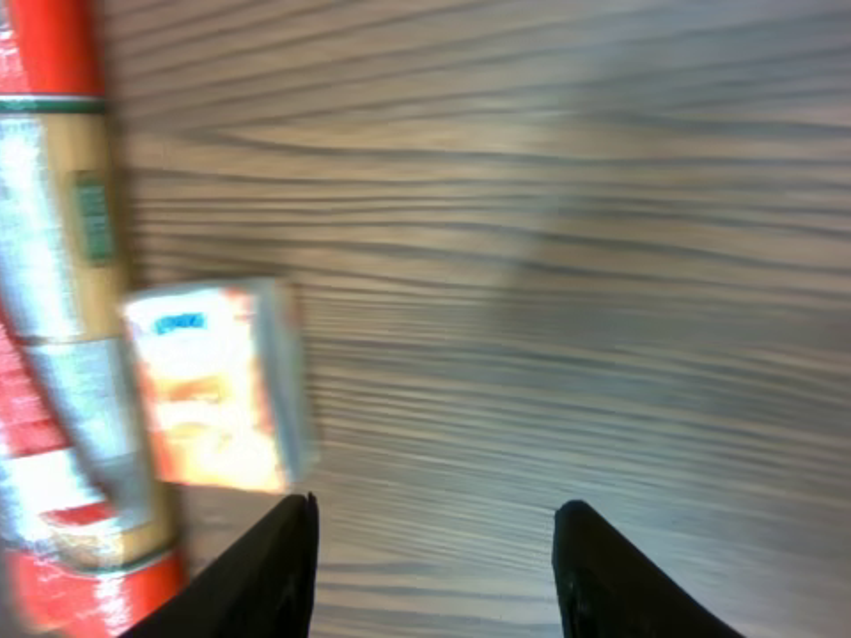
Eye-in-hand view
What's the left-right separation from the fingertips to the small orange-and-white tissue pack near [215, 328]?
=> Left: 7.4 centimetres
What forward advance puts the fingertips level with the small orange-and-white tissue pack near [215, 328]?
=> 9.7 centimetres
